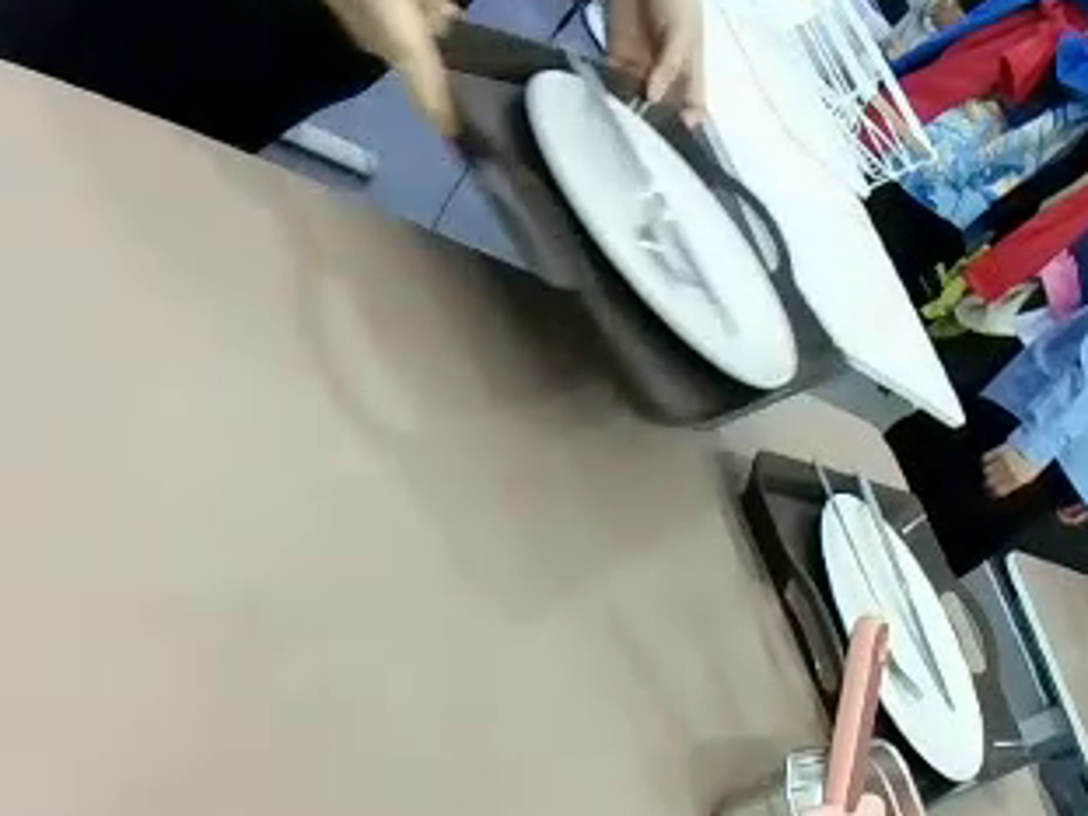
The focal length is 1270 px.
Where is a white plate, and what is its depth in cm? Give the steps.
Pixel: (939, 723)
Edge pixels: (835, 494), (971, 779)
Span in pixels = sqrt((971 - 835)^2 + (779 - 494)^2) = 316 px
Real span ≈ 25.6 cm
Depth = focal length * real span / span in pixels = 1270 * 25.6 / 316 = 102.9 cm
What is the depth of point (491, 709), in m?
0.573
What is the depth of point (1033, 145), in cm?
228.3
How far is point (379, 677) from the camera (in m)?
0.522
